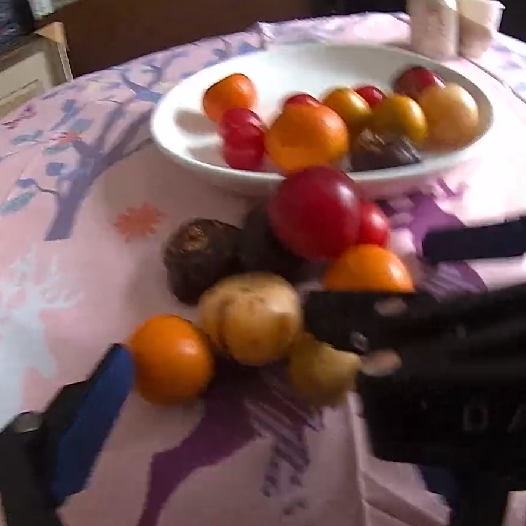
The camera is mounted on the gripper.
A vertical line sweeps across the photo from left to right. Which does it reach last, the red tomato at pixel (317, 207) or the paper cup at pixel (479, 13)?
the paper cup
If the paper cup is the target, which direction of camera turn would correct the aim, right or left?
right
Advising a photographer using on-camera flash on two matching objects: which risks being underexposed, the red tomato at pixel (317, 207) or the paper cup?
the paper cup
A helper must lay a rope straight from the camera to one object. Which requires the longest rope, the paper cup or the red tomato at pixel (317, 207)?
the paper cup
